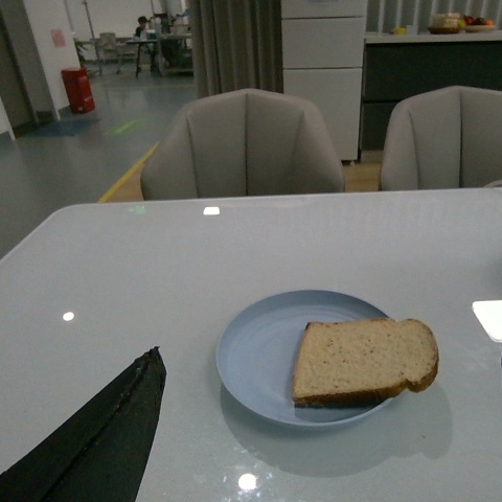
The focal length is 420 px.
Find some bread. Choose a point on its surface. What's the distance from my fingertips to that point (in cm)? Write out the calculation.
Where the fingertips would meet: pixel (319, 344), depth ≈ 10.2 cm
Bread: pixel (362, 361), depth ≈ 40.2 cm
Ahead = object depth − fingertip depth = 40.2 − 10.2 = 30.0 cm
Right of the fingertips ≈ 6.7 cm
Down from the fingertips ≈ 7.9 cm
Total distance = √(ahead² + right² + down²) = √(30.0² + 6.7² + 7.9²) = 31.7 cm
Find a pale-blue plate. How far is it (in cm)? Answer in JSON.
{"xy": [258, 351], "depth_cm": 46.0}
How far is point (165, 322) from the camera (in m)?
0.513
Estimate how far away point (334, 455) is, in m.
0.352
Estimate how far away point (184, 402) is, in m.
0.404
